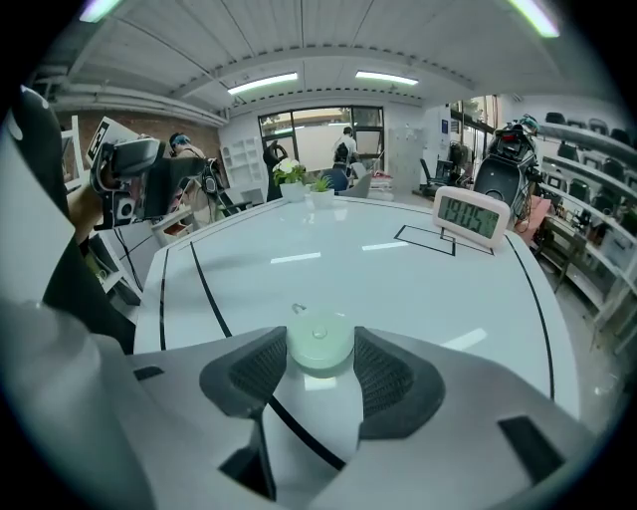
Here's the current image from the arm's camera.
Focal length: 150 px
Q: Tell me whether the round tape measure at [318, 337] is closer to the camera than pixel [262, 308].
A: yep
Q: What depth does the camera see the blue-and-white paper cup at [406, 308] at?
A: not found
